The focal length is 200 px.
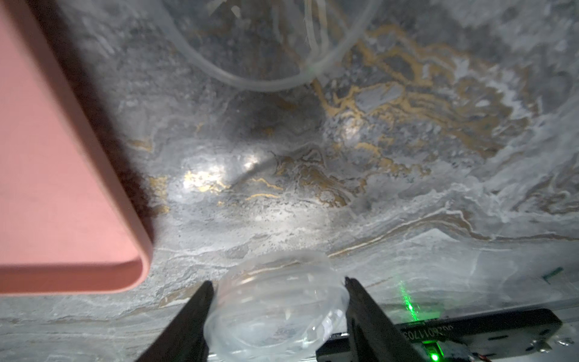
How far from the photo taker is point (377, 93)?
0.075 metres

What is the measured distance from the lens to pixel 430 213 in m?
0.107

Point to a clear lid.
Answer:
(275, 313)

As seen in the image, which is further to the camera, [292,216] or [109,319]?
[109,319]

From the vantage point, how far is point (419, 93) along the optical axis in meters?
0.075

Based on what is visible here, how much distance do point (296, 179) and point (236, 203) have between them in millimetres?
32

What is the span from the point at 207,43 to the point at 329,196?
77 millimetres

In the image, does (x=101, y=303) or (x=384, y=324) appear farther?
(x=101, y=303)

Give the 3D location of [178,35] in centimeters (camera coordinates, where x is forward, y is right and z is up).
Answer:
(6.5, -3.3, 4.2)

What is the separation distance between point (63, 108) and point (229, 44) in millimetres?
55

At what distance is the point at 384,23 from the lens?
64mm

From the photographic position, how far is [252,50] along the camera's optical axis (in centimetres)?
6.7

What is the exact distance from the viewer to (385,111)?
0.078 m

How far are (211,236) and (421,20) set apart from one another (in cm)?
12.5

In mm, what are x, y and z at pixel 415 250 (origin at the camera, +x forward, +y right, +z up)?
(123, 82, -42)

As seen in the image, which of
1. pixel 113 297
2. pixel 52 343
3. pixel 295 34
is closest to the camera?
pixel 295 34

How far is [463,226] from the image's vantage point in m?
0.112

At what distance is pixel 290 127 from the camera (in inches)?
3.19
